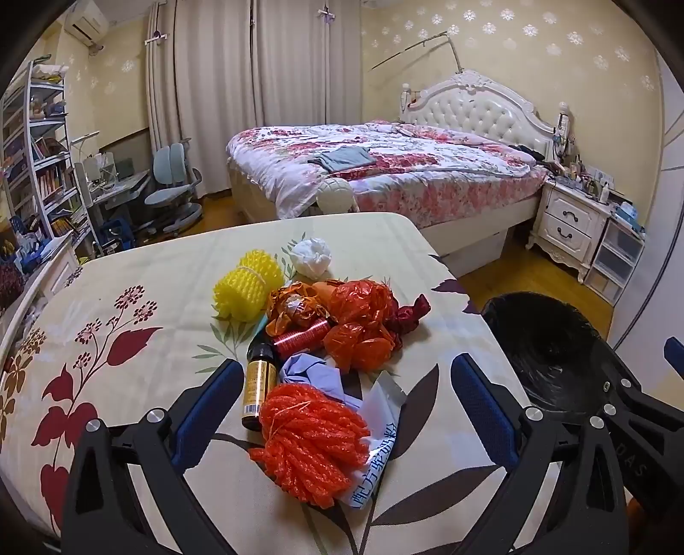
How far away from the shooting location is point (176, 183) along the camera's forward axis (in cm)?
197.7

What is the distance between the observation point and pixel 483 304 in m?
1.176

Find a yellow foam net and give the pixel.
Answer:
(248,286)

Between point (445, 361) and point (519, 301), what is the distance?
0.898 feet

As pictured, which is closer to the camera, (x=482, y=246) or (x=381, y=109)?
(x=482, y=246)

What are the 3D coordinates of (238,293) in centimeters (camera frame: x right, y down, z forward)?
(-9.7, 0.6, 22.7)

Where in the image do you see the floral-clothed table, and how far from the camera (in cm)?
(128, 299), 28.3 cm

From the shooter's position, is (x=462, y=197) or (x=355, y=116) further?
(x=355, y=116)

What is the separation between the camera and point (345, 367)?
19.4 centimetres

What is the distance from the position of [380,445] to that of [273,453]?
0.066 m

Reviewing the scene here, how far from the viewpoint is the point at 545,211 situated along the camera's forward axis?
1.360 meters

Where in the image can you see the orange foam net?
[312, 440]

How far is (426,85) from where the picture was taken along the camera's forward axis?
2.148 m

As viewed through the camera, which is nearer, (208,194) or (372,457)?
(372,457)

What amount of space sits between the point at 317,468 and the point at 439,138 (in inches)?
78.35

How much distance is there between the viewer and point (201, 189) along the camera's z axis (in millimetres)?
2431

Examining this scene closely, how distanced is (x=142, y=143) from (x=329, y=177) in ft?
8.511

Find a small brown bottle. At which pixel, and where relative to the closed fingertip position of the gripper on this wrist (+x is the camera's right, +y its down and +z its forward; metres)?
(257, 384), offset (-0.062, 0.036, 0.043)

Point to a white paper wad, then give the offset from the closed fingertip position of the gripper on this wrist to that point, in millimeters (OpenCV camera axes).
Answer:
(312,256), offset (-34, -68, 155)

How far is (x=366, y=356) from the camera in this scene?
0.630 ft

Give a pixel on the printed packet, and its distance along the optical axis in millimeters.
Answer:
[376,461], 129 millimeters

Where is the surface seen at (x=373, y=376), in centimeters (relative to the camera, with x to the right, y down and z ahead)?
(2.4, 7.3, 20.4)

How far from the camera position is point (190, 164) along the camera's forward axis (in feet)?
7.155
